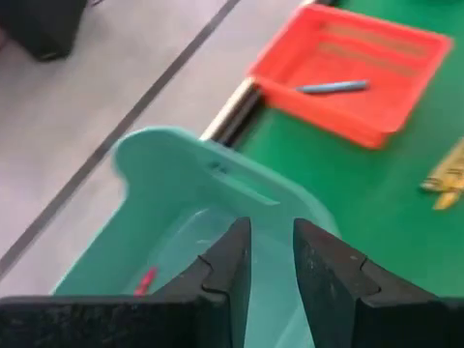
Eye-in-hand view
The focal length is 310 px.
<question>Toward the teal bin at <183, 193> in the image: is the red crayon at <142, 283> moved up or down?</question>
<answer>Up</answer>
<question>Quick one: in the image, is the red crayon at <142, 283> down or up from the blue crayon at <333, 87>?</question>
<answer>Down</answer>
<question>To reach the red crayon at <142, 283>, does the blue crayon at <333, 87> need to go left or right, judging by the image?</question>
<answer>Left</answer>
